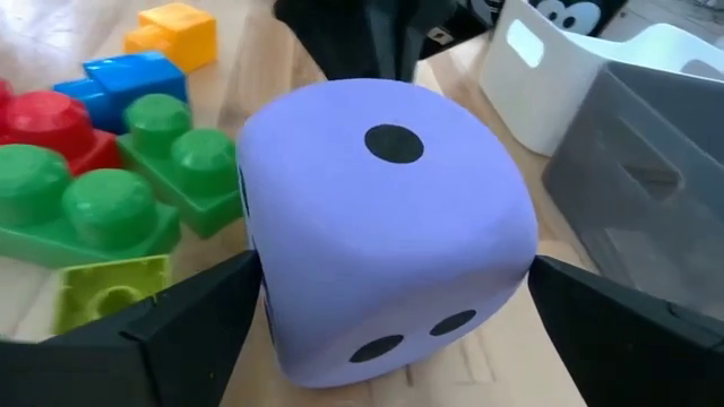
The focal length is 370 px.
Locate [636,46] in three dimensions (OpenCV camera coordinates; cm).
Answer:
(26.9, -15.7, 35.9)

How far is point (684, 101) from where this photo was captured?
0.820ft

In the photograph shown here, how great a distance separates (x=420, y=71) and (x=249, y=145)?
0.284 m

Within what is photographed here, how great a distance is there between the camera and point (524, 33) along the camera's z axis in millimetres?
282

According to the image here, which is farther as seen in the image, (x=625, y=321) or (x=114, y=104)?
(x=114, y=104)

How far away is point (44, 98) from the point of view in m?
0.151

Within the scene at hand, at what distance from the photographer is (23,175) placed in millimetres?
124

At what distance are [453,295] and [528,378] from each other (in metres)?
0.092

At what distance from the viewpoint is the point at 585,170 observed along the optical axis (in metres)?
0.220

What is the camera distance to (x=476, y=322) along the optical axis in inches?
4.98

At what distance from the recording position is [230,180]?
0.526 ft

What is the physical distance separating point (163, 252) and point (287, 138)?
0.292ft

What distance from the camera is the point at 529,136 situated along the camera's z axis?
0.281 meters

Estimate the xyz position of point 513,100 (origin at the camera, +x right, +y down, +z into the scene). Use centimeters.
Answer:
(12.1, -8.6, 29.6)

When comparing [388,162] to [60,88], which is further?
[60,88]

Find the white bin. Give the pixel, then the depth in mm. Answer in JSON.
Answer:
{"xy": [554, 68], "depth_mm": 248}

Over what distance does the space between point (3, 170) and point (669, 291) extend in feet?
0.908
